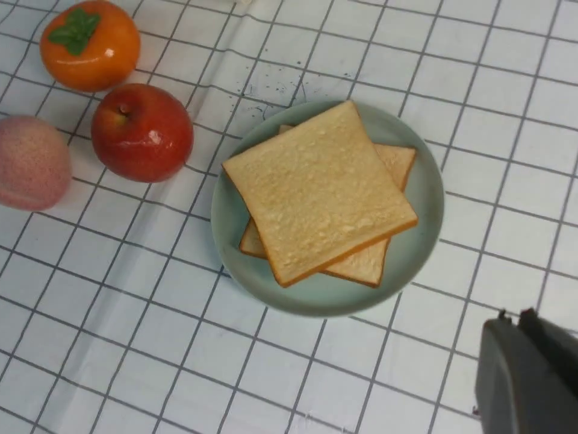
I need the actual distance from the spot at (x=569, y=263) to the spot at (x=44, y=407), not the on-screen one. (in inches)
16.5

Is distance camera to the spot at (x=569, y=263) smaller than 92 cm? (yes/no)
Yes.

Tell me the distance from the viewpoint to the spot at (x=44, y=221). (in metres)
0.496

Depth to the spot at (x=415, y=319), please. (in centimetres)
40.6

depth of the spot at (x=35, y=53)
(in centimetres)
56.3

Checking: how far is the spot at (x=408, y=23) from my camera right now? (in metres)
0.490

